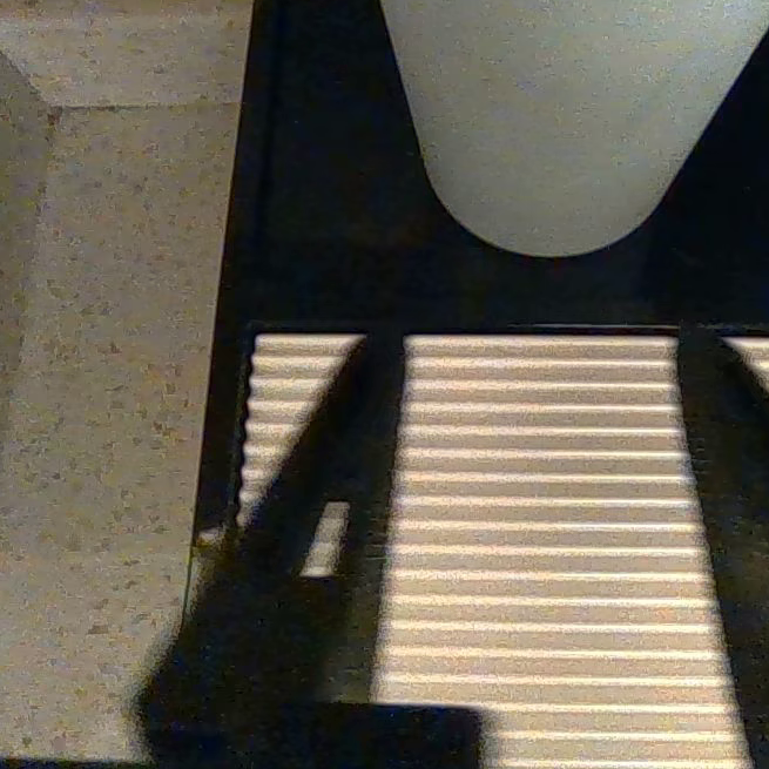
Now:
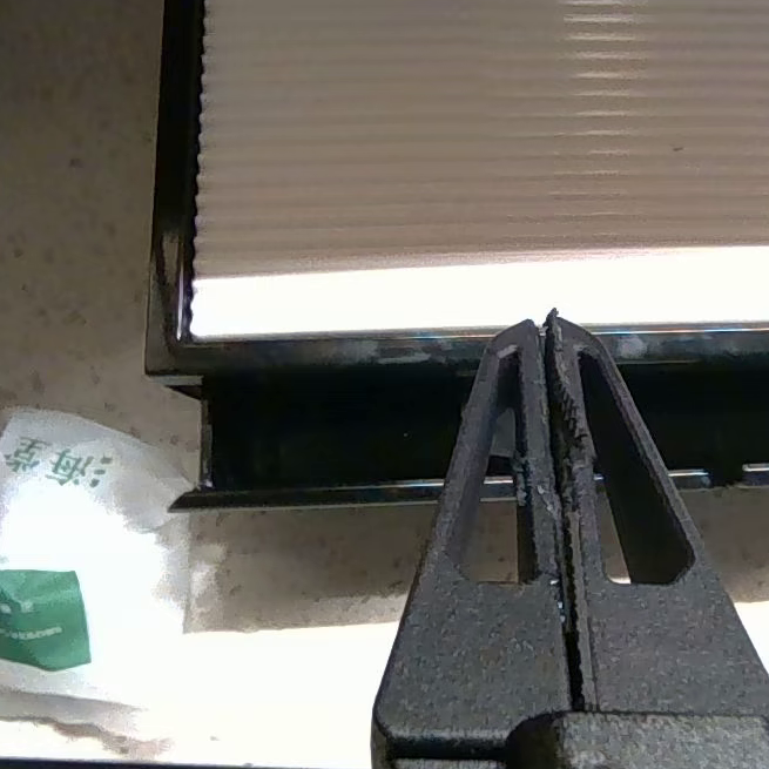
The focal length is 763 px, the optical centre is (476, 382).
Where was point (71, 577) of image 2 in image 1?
out of view
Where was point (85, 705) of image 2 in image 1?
out of view
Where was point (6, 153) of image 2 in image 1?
[35, 594]
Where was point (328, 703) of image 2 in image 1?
out of view
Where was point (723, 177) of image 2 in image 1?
out of view
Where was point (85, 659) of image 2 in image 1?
out of view
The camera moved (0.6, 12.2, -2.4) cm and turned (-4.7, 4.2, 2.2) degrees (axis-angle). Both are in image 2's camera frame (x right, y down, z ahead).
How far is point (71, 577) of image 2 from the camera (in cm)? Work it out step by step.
In image 1: out of view, so can't triangulate
Depth by eye ≈ 19.1 cm
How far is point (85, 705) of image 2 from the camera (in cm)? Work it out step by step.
In image 1: out of view, so can't triangulate
Depth by eye ≈ 20.9 cm
